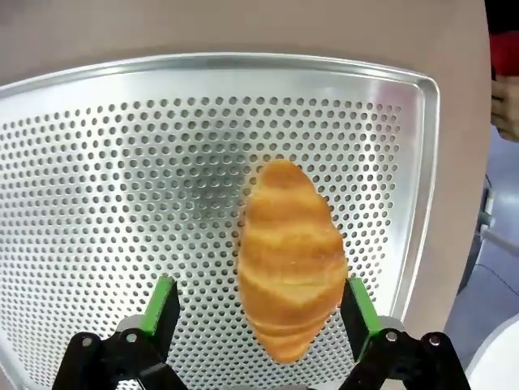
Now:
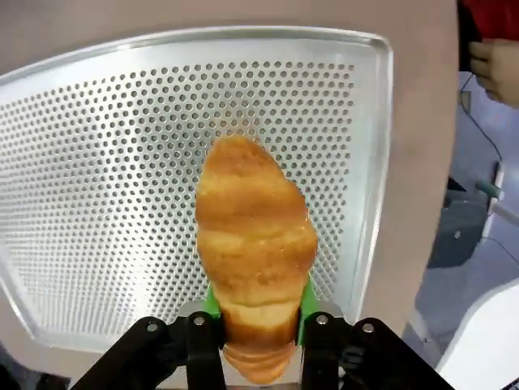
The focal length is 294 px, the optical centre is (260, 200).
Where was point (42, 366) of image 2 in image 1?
out of view
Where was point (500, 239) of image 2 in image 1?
[492, 266]
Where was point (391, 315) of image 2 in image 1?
hidden
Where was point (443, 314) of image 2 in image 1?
hidden
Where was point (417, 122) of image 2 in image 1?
[456, 167]
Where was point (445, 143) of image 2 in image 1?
[478, 187]
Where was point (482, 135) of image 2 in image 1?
hidden
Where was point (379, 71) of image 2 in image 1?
[427, 113]
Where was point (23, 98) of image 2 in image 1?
out of view
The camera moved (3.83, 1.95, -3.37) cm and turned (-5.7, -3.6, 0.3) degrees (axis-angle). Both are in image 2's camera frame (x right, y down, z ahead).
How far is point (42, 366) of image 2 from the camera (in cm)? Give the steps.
In image 1: out of view, so can't triangulate
Estimated depth: about 30.6 cm
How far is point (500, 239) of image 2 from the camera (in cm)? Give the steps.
In image 1: (492, 266)
Lens distortion: too large to triangulate
Estimated depth: about 142.4 cm
